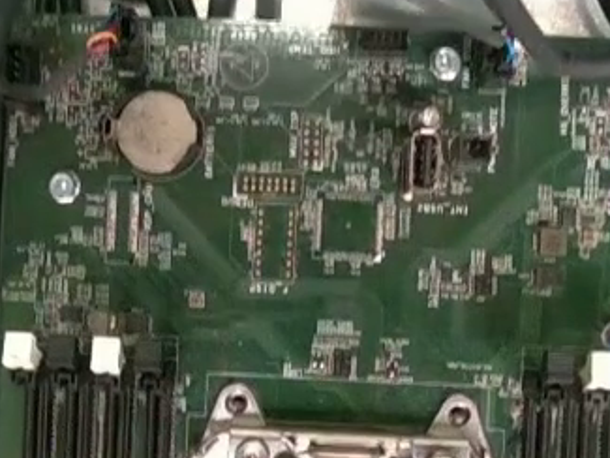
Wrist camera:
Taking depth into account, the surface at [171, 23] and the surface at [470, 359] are 4 inches apart.
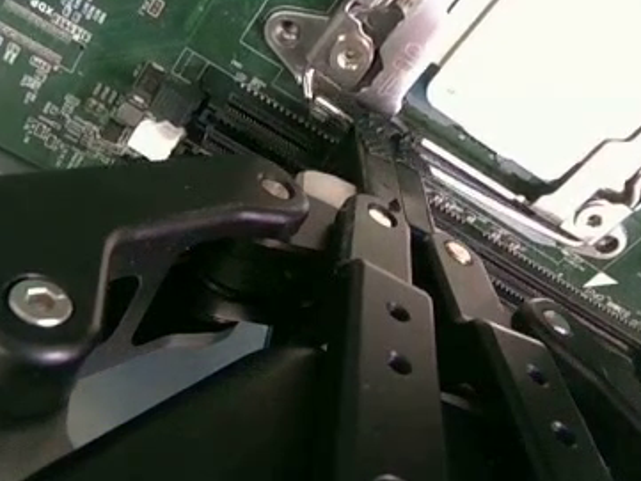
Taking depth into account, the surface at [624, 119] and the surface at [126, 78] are 4 inches apart.
